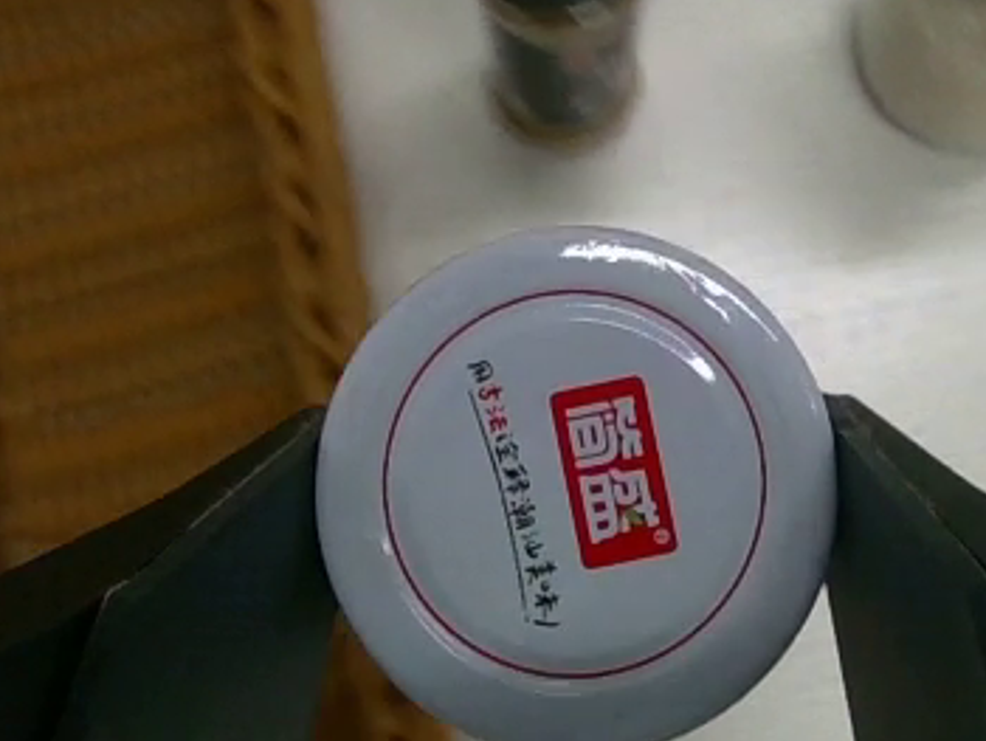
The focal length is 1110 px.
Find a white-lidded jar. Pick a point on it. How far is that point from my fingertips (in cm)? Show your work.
Where the fingertips would meet: pixel (581, 427), depth ≈ 14.9 cm
White-lidded jar: pixel (573, 486), depth ≈ 12.9 cm
Ahead = object depth − fingertip depth = 12.9 − 14.9 = -2.0 cm
Right of the fingertips ≈ 0.0 cm
Down from the fingertips ≈ 0.4 cm
Straight-line distance = √(ahead² + right² + down²) = √((-2.0)² + 0.0² + 0.4²) = 2.0 cm
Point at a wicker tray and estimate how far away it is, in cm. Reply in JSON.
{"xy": [35, 246], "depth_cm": 28.1}
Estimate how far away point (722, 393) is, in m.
0.13
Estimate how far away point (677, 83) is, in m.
0.31
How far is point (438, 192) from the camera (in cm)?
29.7
